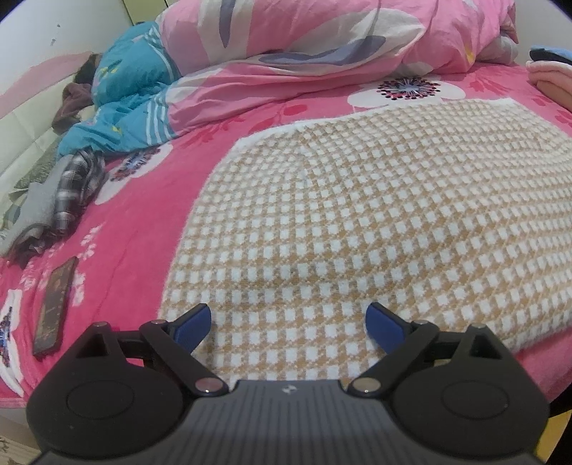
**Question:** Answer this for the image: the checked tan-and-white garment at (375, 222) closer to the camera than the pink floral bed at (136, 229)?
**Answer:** yes

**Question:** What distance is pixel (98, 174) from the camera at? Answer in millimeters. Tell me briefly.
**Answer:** The camera is separated from pixel (98, 174) by 471 mm.

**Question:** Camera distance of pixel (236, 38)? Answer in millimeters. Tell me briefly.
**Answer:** From the lens, pixel (236, 38) is about 421 mm away.

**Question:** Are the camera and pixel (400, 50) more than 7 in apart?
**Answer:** yes

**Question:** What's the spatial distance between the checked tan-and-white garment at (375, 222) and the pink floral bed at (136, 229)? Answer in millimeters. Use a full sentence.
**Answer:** Measured point to point, the checked tan-and-white garment at (375, 222) and the pink floral bed at (136, 229) are 298 mm apart.

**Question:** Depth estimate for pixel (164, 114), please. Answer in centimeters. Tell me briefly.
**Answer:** The camera is separated from pixel (164, 114) by 51.9 cm.

